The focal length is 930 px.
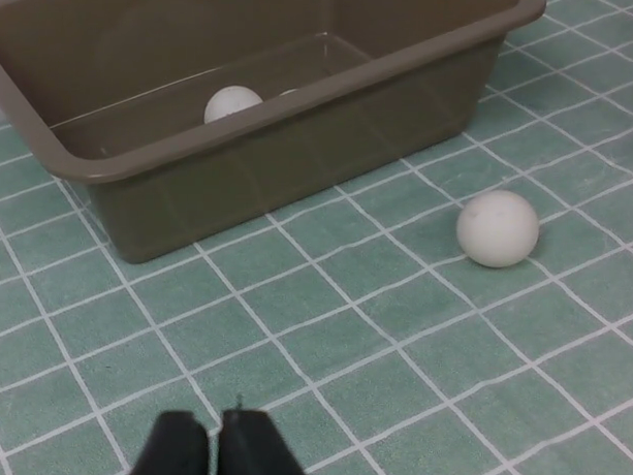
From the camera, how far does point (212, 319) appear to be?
489mm

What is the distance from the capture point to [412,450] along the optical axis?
423 millimetres

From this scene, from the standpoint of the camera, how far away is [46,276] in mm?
518

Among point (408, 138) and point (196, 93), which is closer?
point (408, 138)

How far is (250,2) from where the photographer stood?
2.217 feet

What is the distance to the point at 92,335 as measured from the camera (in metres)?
0.481

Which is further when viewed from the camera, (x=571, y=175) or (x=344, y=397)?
(x=571, y=175)

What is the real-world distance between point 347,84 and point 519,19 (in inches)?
4.52

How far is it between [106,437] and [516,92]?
37.3cm

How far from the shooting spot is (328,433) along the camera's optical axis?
1.414ft

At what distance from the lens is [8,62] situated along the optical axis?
0.597 metres

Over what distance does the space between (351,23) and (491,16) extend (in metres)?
0.176

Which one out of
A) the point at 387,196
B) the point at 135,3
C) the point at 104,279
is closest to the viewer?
the point at 104,279

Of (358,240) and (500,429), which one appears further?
(358,240)

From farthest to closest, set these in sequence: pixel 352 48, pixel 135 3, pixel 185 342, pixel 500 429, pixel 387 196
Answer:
1. pixel 352 48
2. pixel 135 3
3. pixel 387 196
4. pixel 185 342
5. pixel 500 429

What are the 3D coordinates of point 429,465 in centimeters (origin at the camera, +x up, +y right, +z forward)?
(-10.0, 4.8, 41.7)

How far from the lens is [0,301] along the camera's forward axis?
0.503m

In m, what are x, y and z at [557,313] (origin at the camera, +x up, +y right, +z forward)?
(-0.038, 0.119, 0.489)

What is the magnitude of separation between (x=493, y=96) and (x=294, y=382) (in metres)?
0.285

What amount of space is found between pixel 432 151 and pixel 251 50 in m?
0.174

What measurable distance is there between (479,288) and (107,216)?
0.652 ft

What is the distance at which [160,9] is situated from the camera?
64.0 centimetres

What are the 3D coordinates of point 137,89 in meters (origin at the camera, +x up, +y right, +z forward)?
(0.106, -0.127, 0.658)
